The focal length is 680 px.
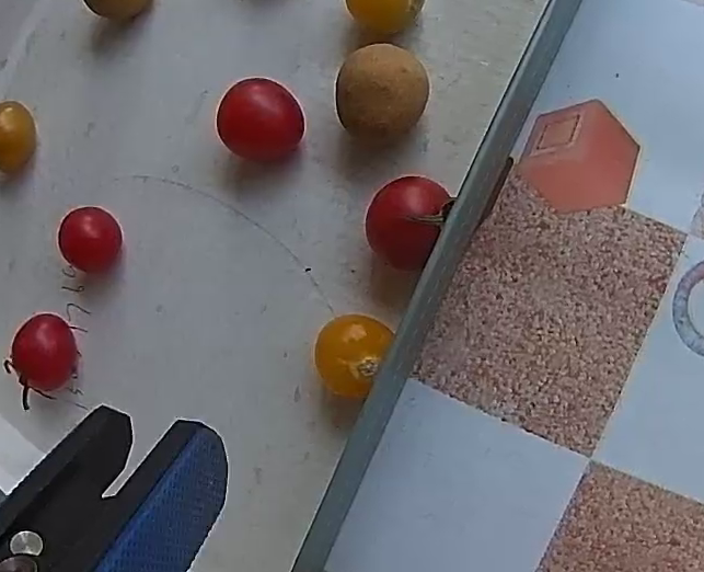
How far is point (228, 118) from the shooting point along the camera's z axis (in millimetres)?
177

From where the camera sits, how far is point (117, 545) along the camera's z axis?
0.081 m

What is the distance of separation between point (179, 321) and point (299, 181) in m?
0.055

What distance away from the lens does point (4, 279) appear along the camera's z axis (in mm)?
226

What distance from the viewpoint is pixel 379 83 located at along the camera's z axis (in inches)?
6.41

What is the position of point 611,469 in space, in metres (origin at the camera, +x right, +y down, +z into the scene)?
(0.065, 0.048, 0.159)

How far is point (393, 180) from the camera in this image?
165 millimetres

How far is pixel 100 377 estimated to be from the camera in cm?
20.6

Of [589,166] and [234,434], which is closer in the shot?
[589,166]

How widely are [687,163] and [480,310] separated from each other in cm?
6.8

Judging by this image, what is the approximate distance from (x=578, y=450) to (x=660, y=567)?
0.040m

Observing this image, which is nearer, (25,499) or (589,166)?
(25,499)

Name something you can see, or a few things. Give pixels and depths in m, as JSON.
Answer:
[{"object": "yellow tomato", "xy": [353, 355], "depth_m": 0.161}]

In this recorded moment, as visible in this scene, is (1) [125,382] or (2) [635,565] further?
(1) [125,382]

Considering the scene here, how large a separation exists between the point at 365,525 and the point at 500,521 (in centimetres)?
3.8

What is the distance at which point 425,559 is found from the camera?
0.173m

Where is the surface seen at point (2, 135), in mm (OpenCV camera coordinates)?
(-125, -48, 209)

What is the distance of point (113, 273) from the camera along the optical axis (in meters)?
0.207
